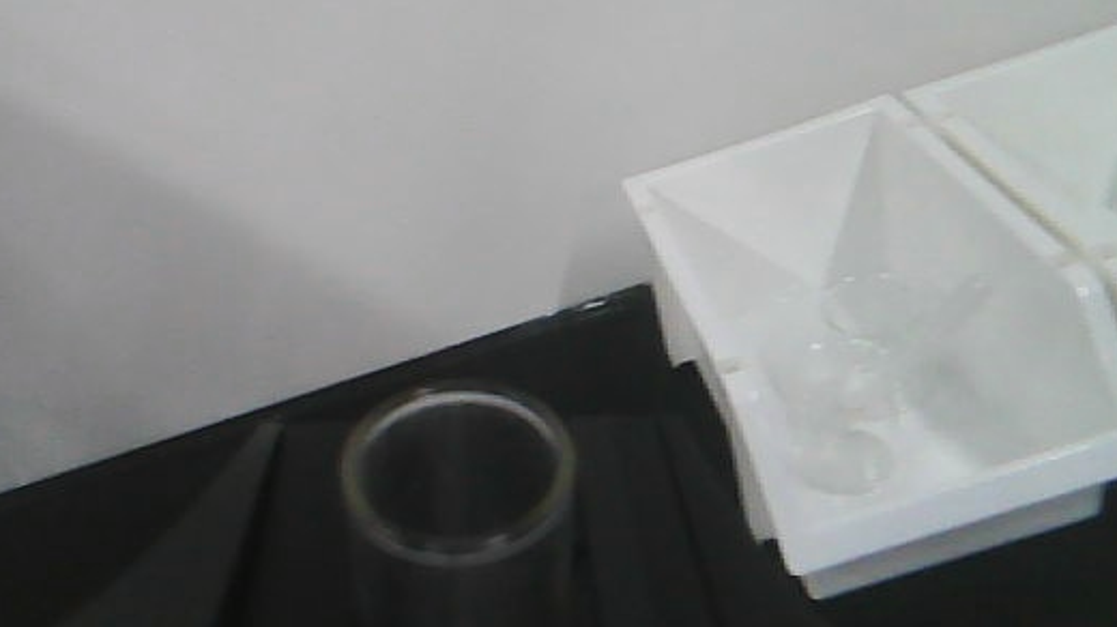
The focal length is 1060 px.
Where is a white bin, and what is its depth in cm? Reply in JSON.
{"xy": [845, 196], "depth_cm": 60.6}
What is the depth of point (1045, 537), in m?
0.465
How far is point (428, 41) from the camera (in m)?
0.604
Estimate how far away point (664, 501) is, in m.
0.103
